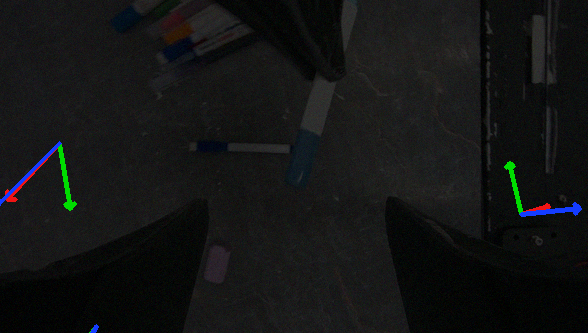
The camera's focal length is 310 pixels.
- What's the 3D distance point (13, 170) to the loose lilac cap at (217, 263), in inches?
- ~10.2 inches
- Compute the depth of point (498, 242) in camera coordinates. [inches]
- ~13.0 inches
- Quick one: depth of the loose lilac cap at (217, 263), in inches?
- ~13.1 inches
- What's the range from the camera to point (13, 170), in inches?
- ~13.8 inches
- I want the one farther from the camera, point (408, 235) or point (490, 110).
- point (490, 110)
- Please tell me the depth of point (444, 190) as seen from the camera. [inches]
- ~13.1 inches
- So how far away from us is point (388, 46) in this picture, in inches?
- ~12.6 inches
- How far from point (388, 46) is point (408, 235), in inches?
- ~10.3 inches
